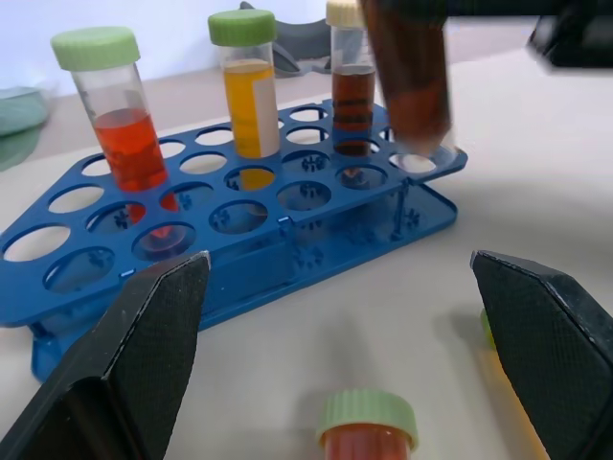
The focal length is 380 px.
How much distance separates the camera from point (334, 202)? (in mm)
186 mm.
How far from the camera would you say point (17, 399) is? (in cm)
15 cm.
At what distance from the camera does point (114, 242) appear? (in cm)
17 cm.
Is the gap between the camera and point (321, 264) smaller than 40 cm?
Yep.
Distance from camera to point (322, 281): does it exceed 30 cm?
Nope.
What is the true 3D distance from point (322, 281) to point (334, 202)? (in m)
0.04 m.
